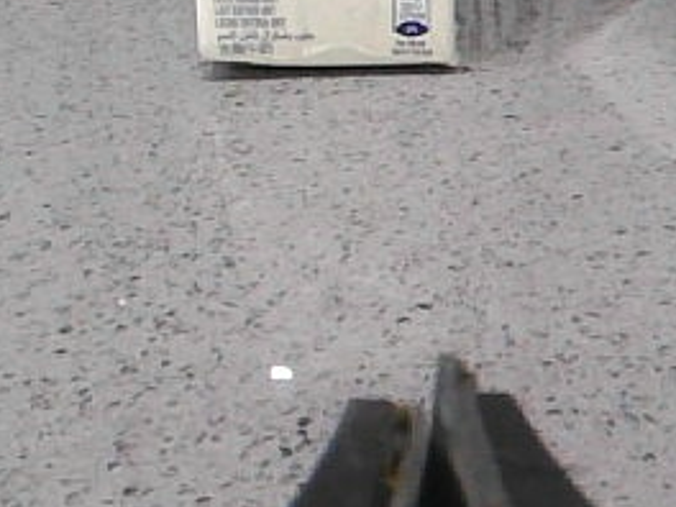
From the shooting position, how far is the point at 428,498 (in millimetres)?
113

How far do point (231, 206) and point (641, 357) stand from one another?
4.29 inches

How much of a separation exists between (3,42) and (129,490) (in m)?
0.23

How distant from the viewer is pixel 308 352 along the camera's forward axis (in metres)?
0.25

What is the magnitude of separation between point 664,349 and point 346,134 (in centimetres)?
11.9

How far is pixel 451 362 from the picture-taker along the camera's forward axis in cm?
22.4

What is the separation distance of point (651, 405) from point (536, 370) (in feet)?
0.07

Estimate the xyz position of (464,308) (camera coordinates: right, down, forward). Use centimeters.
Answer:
(2.6, 1.1, 25.4)

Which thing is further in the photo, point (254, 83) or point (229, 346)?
point (254, 83)

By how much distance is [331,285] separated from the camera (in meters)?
0.27

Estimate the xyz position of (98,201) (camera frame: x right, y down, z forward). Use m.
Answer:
(-0.057, -0.013, 0.306)

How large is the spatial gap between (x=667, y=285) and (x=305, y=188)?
0.305ft

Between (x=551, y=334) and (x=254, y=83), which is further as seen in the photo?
(x=254, y=83)

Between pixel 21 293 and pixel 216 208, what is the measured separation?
0.05 meters

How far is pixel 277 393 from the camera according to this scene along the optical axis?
236 millimetres

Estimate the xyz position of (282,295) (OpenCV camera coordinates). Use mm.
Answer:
(-11, 9, 264)

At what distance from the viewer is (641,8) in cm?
38.9

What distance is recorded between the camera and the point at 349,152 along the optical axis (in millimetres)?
318

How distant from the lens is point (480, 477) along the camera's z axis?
3.98 inches

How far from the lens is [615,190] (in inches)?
11.45
